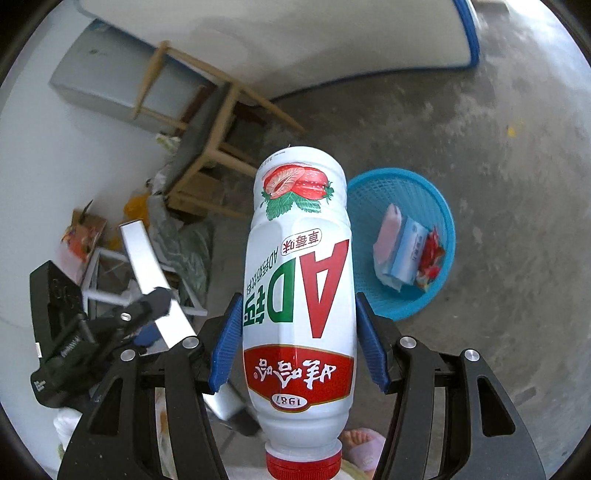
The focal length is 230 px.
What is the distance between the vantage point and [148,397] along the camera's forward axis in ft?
0.176

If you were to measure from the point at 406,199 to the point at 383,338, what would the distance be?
0.358 meters

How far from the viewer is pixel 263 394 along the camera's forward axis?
8.6 cm

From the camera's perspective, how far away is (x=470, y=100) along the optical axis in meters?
0.442

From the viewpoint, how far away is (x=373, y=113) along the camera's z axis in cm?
68.3

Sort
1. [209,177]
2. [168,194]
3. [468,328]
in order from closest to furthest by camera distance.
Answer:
[468,328]
[168,194]
[209,177]

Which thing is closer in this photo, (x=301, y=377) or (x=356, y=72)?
(x=301, y=377)

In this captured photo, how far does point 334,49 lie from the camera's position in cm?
63.2

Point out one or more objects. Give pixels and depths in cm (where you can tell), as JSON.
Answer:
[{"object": "blue mesh basket", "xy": [440, 207]}, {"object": "wooden chair", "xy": [211, 129], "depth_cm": 52.8}, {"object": "white drink bottle", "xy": [299, 281], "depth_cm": 9.8}, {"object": "floor", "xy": [517, 148]}]

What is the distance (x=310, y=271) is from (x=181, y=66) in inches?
66.53

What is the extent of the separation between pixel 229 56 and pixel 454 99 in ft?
3.423

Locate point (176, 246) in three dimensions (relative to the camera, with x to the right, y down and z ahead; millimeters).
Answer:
(-677, 25, 1103)

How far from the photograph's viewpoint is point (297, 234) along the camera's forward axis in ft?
0.354

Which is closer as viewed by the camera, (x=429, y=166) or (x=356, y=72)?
(x=429, y=166)

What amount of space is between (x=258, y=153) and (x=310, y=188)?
1.098 metres

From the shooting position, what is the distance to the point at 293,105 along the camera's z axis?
40.37 inches

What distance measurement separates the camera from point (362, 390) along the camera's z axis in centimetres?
49.7

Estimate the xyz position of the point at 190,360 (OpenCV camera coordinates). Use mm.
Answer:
(-39, 42, 65)
